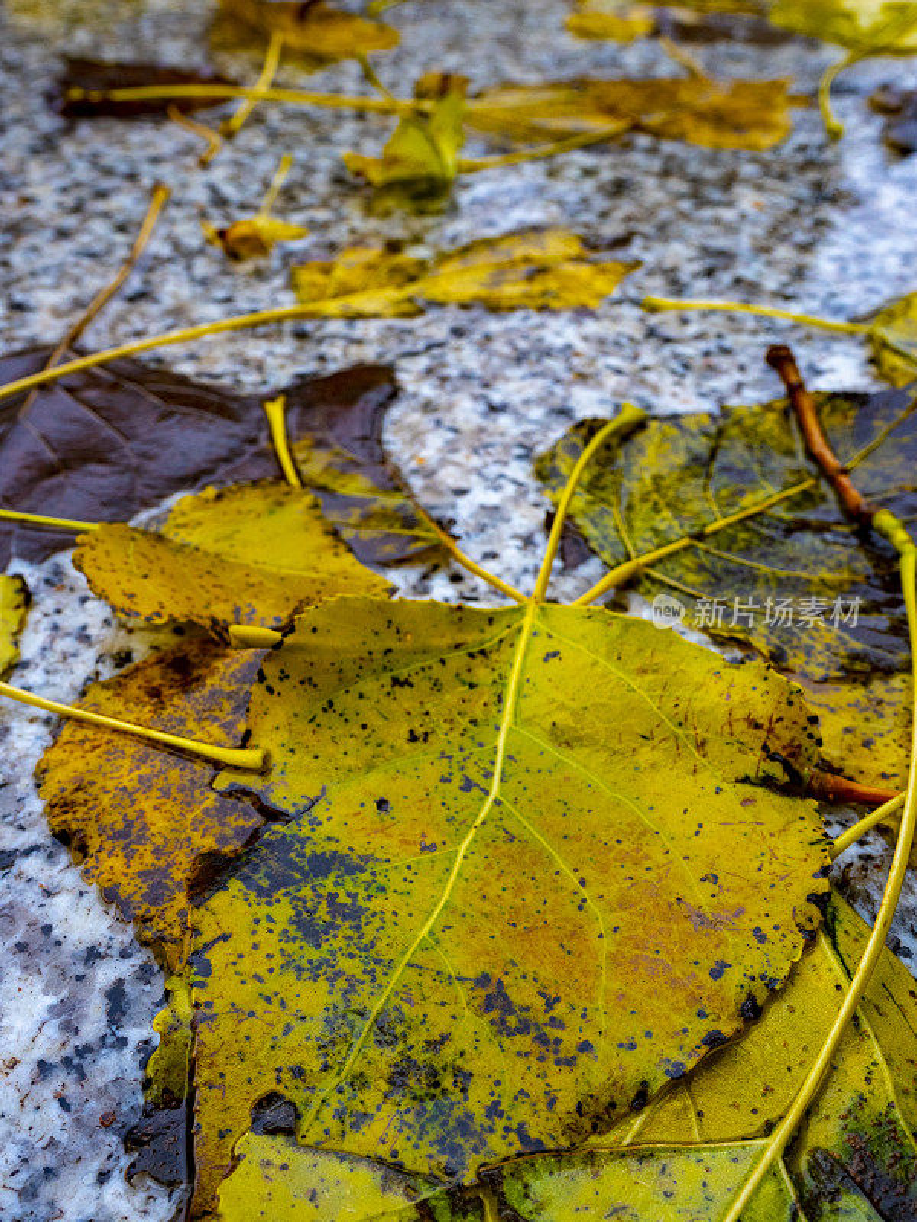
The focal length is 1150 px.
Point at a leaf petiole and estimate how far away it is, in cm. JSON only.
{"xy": [754, 309], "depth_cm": 16.4}
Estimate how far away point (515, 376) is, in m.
0.16
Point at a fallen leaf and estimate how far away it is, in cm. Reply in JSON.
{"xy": [494, 879], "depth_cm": 9.9}
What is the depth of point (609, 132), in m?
0.21
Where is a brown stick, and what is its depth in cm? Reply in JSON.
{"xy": [818, 437], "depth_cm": 14.2}
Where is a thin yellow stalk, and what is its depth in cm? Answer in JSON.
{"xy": [245, 93], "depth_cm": 21.9}
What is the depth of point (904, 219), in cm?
19.2
